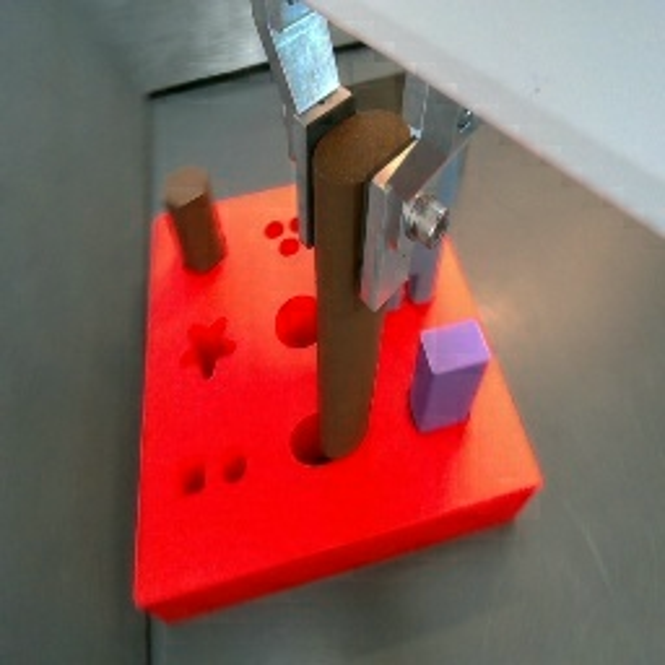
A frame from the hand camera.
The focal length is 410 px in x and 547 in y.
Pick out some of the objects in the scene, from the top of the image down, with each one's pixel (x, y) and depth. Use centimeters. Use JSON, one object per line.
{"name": "purple block", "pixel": [453, 359], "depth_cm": 20.8}
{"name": "red board with holes", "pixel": [237, 505], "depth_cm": 23.1}

